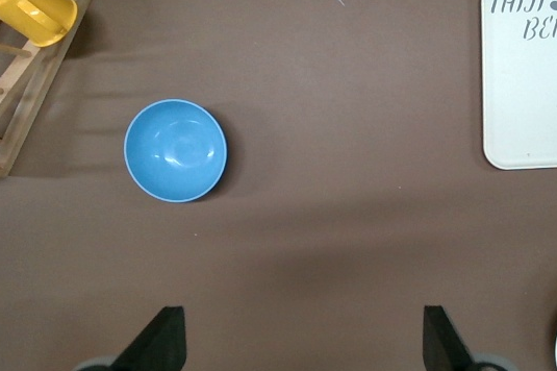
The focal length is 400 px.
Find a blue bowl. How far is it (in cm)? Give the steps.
Location: (174, 141)
Edges: (124, 150), (226, 150)
Size in pixels = 226 - 124 = 102 px
Actual size ~ 13.0 cm
Depth = focal length * actual size / size in pixels = 400 * 13.0 / 102 = 51.0 cm
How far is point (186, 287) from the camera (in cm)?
58.8
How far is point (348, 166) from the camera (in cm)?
57.1
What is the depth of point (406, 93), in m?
0.562
